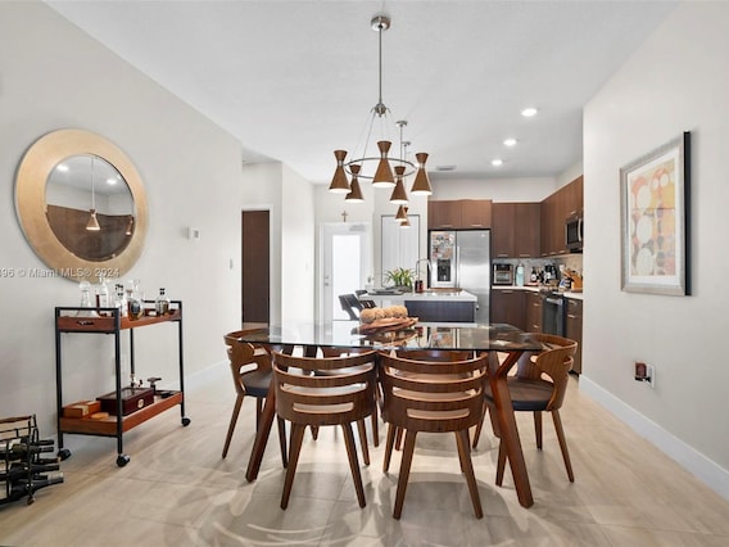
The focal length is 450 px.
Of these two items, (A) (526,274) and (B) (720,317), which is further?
(A) (526,274)

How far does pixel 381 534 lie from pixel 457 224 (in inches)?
226

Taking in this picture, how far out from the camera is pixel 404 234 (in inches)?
297

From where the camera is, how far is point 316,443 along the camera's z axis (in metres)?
2.92

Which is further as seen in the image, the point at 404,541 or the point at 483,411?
the point at 483,411

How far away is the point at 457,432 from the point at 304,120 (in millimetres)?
3550

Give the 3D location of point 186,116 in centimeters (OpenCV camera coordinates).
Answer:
(-162, -144, 412)

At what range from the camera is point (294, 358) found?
7.10 ft

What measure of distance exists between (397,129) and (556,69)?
181 cm

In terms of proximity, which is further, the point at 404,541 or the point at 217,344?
the point at 217,344

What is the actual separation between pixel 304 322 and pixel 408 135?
2.77 metres

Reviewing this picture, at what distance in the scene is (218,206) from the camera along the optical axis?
15.5 ft

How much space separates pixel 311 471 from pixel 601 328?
8.89 ft

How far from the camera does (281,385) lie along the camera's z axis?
2.17 m

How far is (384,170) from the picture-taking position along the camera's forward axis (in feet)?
9.24

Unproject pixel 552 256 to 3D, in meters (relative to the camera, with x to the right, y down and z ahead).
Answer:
(2.77, -0.26, 6.62)

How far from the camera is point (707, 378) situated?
7.84 ft

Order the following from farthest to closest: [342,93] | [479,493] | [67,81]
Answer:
[342,93]
[67,81]
[479,493]

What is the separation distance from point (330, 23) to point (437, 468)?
108 inches

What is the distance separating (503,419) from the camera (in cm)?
225

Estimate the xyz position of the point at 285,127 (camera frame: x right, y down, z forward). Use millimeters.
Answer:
(-844, -1560, 4823)

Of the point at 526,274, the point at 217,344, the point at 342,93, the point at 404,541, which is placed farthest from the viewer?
the point at 526,274

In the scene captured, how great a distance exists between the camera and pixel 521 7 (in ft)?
8.65
